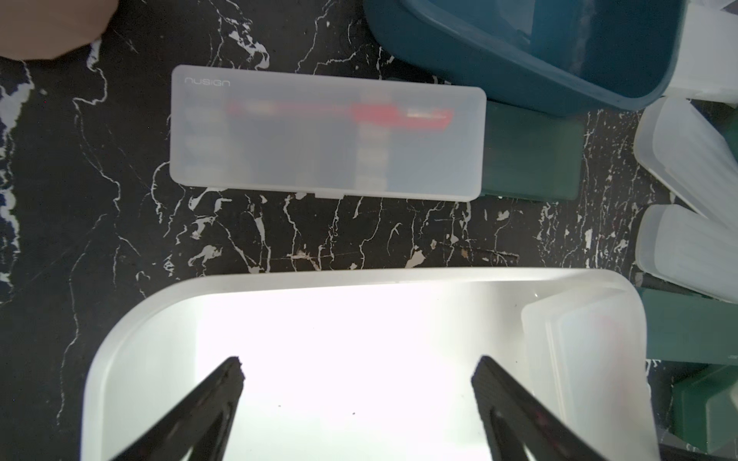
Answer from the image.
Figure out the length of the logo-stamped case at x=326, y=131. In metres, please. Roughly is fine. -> It measures roughly 0.19 metres.
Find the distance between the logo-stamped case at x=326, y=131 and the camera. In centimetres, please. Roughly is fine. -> About 16 centimetres.
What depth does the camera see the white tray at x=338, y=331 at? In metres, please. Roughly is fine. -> Its depth is about 0.20 metres.
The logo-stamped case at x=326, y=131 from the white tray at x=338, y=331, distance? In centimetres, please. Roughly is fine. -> approx 14 centimetres
